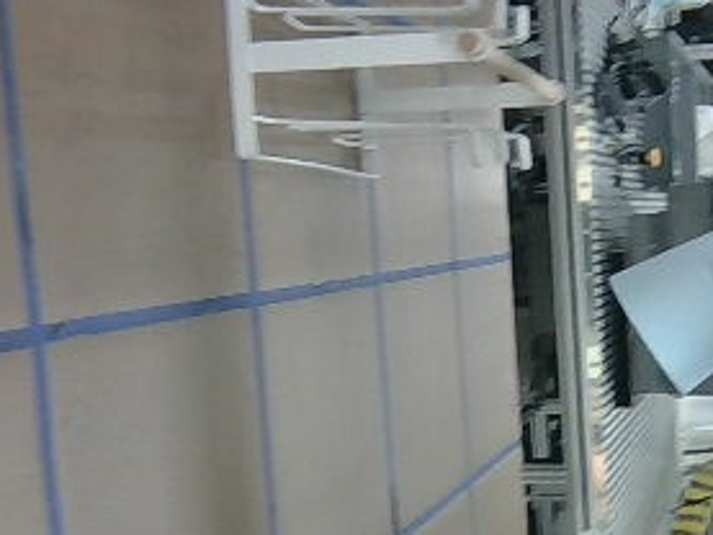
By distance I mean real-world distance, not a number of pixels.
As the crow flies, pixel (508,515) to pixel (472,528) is 159 millimeters.
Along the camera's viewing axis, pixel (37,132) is 630 millimeters out.
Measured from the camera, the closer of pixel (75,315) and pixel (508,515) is pixel (75,315).
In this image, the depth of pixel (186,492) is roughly 745 millimeters.
